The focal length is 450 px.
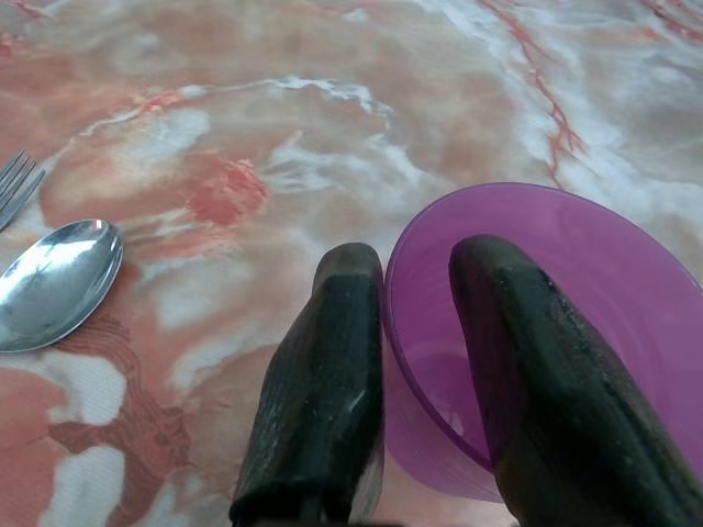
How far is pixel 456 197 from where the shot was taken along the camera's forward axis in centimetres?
11.6

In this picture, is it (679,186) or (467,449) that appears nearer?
(467,449)

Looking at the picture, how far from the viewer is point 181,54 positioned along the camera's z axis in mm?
277

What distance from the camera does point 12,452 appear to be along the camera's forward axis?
0.465 feet

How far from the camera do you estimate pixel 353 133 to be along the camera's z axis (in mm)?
248

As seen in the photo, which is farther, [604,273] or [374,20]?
[374,20]

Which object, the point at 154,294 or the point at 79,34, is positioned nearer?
the point at 154,294

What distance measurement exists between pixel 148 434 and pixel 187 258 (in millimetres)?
72

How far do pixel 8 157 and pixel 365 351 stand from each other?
0.235 metres

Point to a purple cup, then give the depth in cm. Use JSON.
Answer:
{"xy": [626, 296], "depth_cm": 12.4}

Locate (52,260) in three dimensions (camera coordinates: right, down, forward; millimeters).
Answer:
(-110, 0, 162)

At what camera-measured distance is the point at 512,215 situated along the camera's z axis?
0.410 ft

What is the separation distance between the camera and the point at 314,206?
0.700ft

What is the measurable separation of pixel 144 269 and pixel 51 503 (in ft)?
0.283

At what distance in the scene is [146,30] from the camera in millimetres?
290

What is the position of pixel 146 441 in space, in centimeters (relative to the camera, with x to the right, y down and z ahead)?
(-6.8, 6.1, 14.7)

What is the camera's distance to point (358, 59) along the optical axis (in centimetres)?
29.3

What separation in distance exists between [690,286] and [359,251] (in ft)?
0.283
